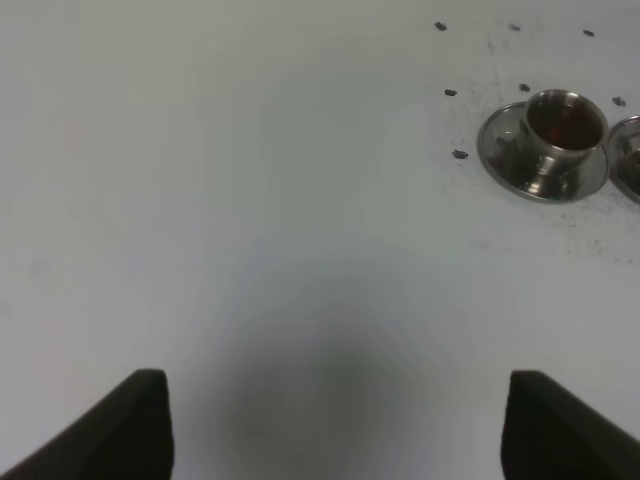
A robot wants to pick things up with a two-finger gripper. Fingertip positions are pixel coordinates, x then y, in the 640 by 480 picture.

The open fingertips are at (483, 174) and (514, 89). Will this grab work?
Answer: No

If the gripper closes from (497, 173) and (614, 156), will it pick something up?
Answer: Yes

